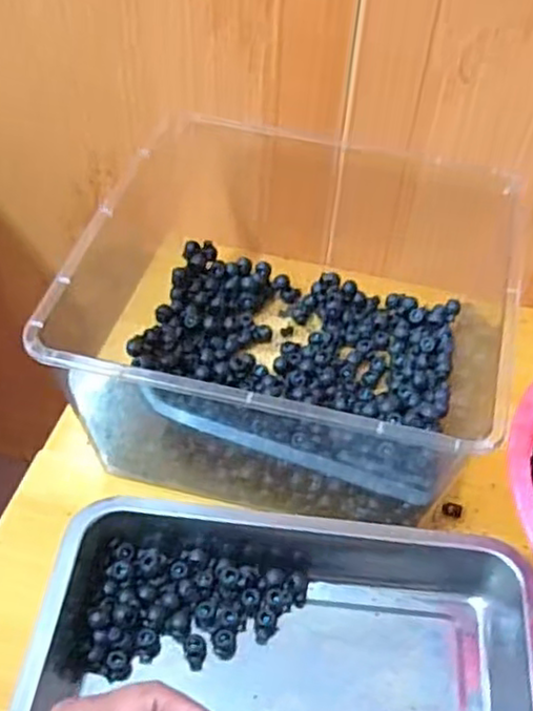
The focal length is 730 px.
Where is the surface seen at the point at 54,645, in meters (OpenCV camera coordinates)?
(-0.131, 0.179, 0.419)

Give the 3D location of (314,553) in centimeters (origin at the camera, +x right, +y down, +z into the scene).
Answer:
(3.5, 14.4, 50.4)

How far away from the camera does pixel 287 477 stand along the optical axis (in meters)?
0.512

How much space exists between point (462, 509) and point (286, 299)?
0.266m

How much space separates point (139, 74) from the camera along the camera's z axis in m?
0.686

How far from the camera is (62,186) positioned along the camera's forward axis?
788 mm

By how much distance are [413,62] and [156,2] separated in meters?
0.209

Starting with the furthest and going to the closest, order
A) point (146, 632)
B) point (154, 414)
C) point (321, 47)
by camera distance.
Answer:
point (321, 47), point (154, 414), point (146, 632)

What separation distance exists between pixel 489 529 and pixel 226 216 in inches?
15.47

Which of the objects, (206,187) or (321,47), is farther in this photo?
(206,187)

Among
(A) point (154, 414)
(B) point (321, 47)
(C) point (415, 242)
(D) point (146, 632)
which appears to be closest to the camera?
(D) point (146, 632)

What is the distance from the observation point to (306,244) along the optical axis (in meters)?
0.745

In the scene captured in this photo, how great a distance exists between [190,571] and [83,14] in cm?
47.0

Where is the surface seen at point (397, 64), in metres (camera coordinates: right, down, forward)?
(0.101, -0.214, 0.619)

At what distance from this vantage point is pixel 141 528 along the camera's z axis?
0.512 m

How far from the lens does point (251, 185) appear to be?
2.344 ft

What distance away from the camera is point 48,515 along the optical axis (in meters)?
0.539

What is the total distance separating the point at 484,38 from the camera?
1.935 feet

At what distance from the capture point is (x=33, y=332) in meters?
0.460

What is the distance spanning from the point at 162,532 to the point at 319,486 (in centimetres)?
12.0

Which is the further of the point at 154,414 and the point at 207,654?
the point at 154,414

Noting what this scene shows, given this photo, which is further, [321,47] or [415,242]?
[415,242]

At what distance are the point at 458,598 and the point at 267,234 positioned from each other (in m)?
0.408
